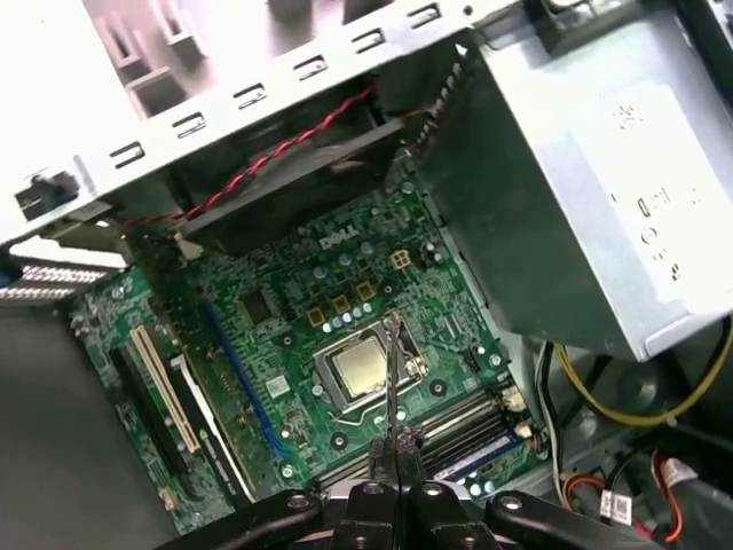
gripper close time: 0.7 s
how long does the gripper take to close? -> the gripper takes 0.7 s to close.
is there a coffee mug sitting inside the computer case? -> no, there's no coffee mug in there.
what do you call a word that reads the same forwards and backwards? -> a word like that is called a palindrome.
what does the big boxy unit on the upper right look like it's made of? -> sheet metal
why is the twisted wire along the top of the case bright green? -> the twisted wire near the top is actually red, not green.
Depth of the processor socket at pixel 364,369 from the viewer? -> about 29.9 centimeters
